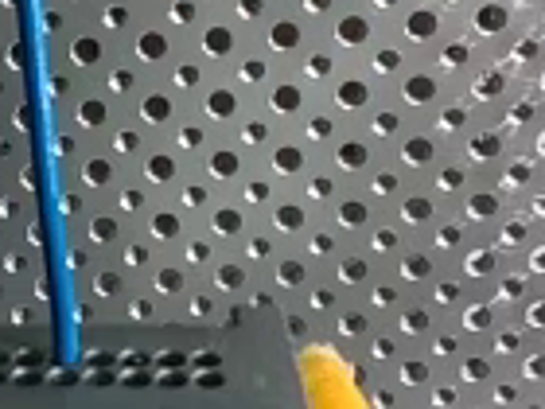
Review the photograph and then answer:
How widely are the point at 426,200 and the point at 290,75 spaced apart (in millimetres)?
62

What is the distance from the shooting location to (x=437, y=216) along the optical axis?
0.381m

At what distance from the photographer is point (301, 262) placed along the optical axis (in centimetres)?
38.4

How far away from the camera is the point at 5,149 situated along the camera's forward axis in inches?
14.26

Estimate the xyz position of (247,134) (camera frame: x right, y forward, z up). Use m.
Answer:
(-0.008, 0.367, 0.022)

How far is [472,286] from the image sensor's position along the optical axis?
39.2cm

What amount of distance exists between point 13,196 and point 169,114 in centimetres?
5.7

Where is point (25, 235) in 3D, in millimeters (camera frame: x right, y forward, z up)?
(-79, 372, -10)

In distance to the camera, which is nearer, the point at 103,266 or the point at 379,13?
the point at 379,13

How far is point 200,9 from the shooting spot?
13.71 inches

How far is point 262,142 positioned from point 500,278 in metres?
0.090

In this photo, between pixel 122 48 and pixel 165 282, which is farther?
pixel 165 282

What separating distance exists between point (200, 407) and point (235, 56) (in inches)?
9.81

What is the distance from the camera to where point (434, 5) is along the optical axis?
13.98 inches

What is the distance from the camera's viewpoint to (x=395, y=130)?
36.9 cm

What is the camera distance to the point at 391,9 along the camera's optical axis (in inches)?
13.94

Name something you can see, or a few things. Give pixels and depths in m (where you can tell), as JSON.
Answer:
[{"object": "blue cable", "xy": [36, 60]}, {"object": "black connector block", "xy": [95, 391], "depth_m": 0.115}]
